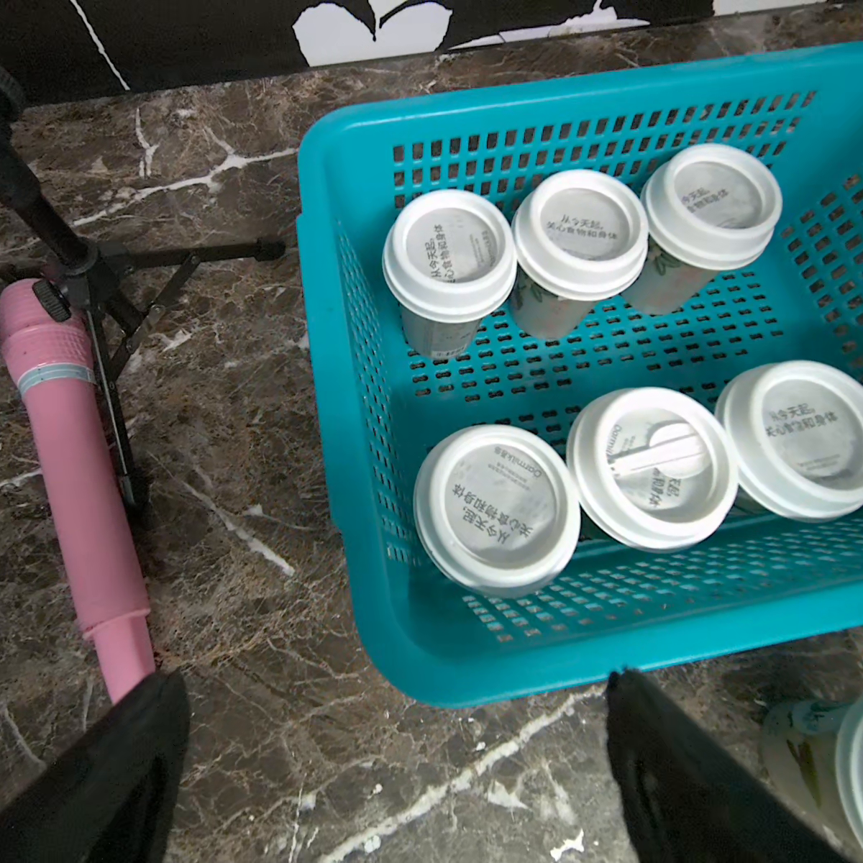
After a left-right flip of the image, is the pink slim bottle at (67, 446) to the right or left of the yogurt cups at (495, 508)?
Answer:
right
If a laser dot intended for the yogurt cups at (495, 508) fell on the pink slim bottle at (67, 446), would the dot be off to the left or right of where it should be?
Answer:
left
